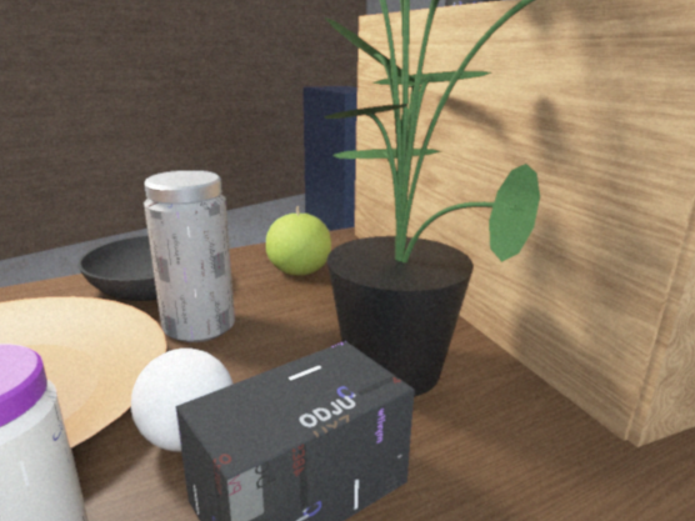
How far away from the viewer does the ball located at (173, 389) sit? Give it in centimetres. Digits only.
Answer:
32
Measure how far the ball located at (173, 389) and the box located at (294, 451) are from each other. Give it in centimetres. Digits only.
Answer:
10
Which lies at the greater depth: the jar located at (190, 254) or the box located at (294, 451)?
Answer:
jar
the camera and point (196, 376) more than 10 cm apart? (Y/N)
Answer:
Y
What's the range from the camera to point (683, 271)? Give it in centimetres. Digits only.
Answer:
32
